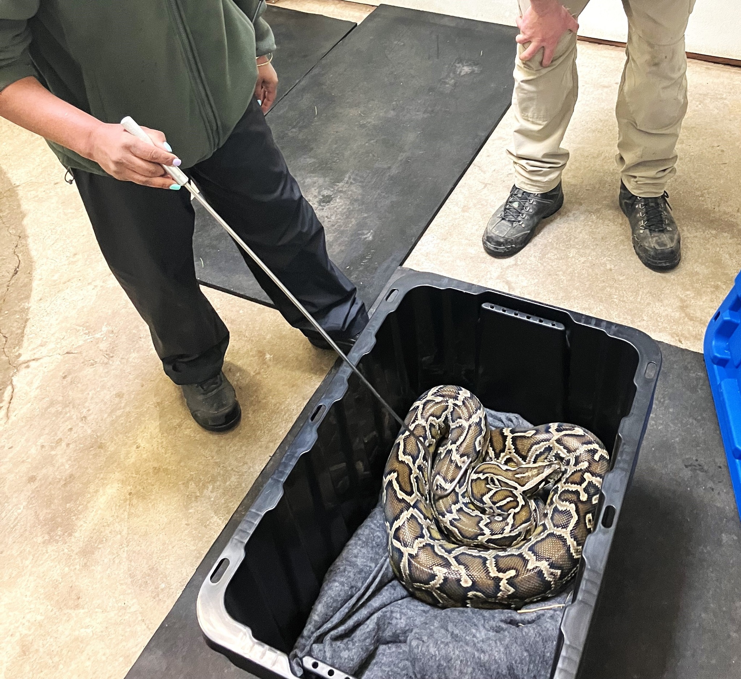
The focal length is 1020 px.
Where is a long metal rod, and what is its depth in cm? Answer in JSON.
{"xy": [272, 275], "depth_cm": 174.3}
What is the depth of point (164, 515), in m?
2.13
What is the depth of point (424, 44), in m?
3.37
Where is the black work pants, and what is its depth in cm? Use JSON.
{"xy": [253, 215], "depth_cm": 203.4}
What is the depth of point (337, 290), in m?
2.25
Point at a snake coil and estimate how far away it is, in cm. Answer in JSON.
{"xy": [487, 503], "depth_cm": 191.9}
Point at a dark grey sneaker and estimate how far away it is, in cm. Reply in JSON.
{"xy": [652, 230], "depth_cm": 244.6}
